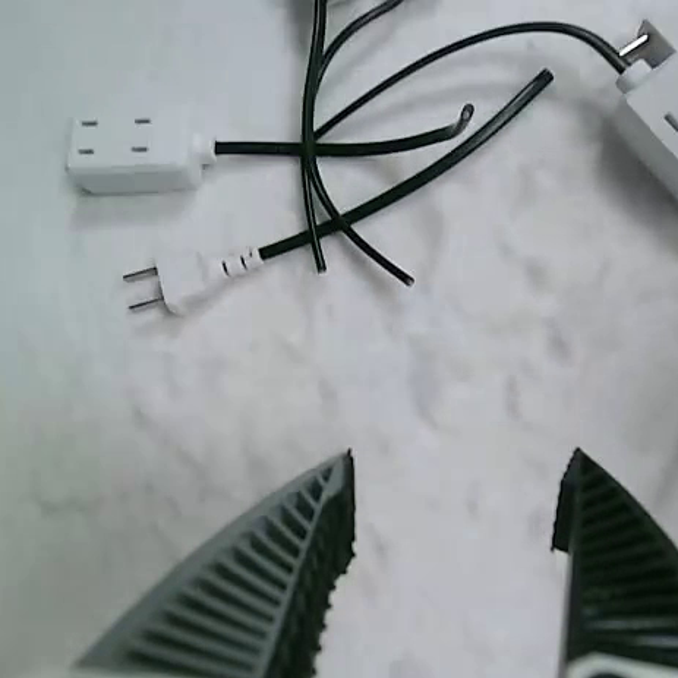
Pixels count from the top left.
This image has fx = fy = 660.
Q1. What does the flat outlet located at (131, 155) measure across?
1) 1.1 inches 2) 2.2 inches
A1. 1

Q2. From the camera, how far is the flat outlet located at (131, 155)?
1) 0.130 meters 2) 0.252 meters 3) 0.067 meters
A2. 2

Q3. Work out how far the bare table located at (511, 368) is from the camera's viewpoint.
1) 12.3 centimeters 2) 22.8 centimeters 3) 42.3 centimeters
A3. 2

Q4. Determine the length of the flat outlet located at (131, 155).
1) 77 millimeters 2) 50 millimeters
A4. 2

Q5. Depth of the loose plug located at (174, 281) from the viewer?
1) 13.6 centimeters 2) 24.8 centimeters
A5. 2

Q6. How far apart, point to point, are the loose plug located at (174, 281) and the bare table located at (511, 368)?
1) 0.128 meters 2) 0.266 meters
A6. 1

